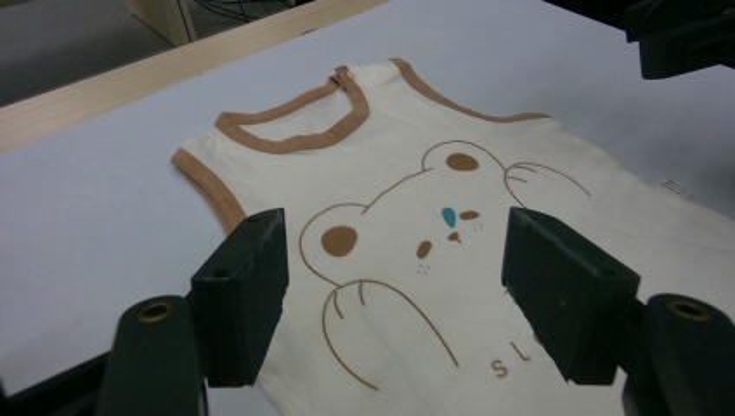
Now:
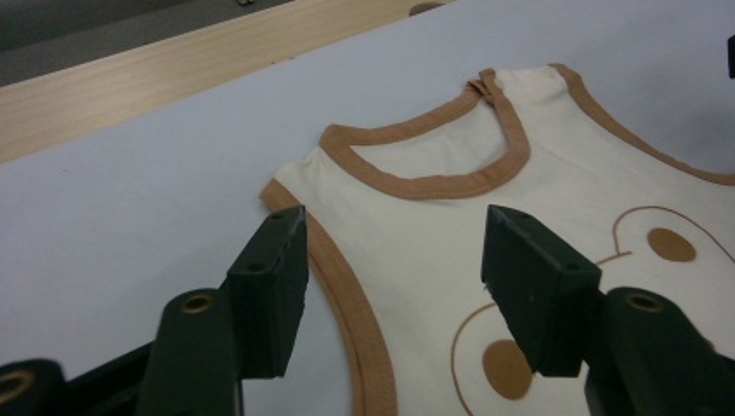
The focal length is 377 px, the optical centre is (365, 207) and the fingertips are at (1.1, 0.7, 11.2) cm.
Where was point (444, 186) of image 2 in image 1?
[304, 142]
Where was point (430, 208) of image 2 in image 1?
[294, 157]
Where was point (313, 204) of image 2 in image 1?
[208, 160]
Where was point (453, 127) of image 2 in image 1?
[315, 106]
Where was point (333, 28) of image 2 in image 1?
[236, 54]
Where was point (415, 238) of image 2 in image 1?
[281, 175]
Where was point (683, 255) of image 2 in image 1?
[469, 167]
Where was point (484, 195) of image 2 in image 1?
[334, 145]
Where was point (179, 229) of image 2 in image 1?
[112, 187]
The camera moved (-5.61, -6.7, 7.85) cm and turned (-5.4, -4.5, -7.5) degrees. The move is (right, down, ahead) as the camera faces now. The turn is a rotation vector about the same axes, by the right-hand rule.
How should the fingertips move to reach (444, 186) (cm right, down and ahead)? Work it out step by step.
Same point in image 1: (304, 142)
Lens distortion: small
Corrected for the turn = (304, 142) rotated by (5.4, 4.5, 7.5) degrees = (344, 100)
Shift in x = 344 − 444 = -100 px
Pixels from centre = 344 − 365 = -21 px
Depth = (focal length × move right − pixels from centre × move ahead) ÷ shift = (377 × (-5.61) − (-21) × 7.85) ÷ (-100) = (-2114.97 − (-164.85)) ÷ (-100) = -1950.12 ÷ (-100) = 19.5 cm
Right of the camera = (x − centre x) × depth ÷ focal length = (444 − 365) × 19.5 ÷ 377 = 4.1 cm
Down from the camera = (y − centre y) × depth ÷ focal length = (186 − 207) × 19.5 ÷ 377 = -1.1 cm
Offset = (right, down, depth) − fingertips = (4.1, -1.1, 19.5) − (1.1, 0.7, 11.2) = (3.0, -1.8, 8.3) cm
If I closed now, would that point be between the fingertips? no
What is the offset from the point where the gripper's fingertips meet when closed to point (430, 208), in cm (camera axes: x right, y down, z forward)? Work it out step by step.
Same point in image 1: (294, 157)
Lens distortion: small
Corrected for the turn = (294, 157) rotated by (5.4, 4.5, 7.5) degrees = (333, 114)
Shift in x = 333 − 430 = -97 px
Pixels from centre = 333 − 365 = -32 px
Depth = (focal length × move right − pixels from centre × move ahead) ÷ shift = (377 × (-5.61) − (-32) × 7.85) ÷ (-97) = (-2114.97 − (-251.2)) ÷ (-97) = -1863.77 ÷ (-97) = 19.2 cm
Right of the camera = (x − centre x) × depth ÷ focal length = (430 − 365) × 19.2 ÷ 377 = 3.3 cm
Down from the camera = (y − centre y) × depth ÷ focal length = (208 − 207) × 19.2 ÷ 377 = 0.1 cm
Offset = (right, down, depth) − fingertips = (3.3, 0.1, 19.2) − (1.1, 0.7, 11.2) = (2.2, -0.6, 8.0) cm
If I closed now, would that point be between the fingertips? no
